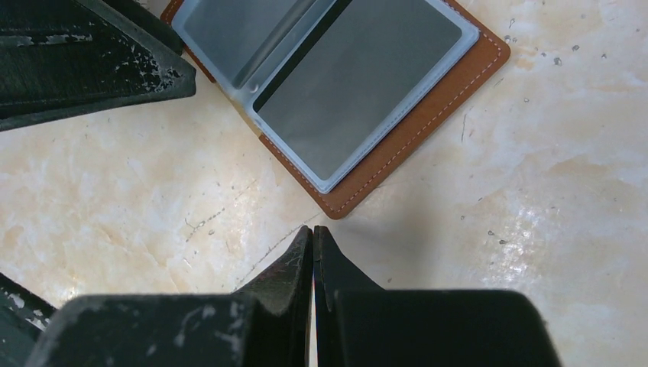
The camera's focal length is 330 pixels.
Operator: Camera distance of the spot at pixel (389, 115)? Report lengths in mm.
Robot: about 142 millimeters
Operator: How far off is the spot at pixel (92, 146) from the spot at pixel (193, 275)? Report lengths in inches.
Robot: about 4.4 inches
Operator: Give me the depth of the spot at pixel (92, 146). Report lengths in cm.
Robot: about 21.2 centimeters
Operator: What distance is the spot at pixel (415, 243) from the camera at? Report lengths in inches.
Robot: about 5.8 inches
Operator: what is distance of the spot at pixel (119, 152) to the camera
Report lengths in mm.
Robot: about 205 millimeters
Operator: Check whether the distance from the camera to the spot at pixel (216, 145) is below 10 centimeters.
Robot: no
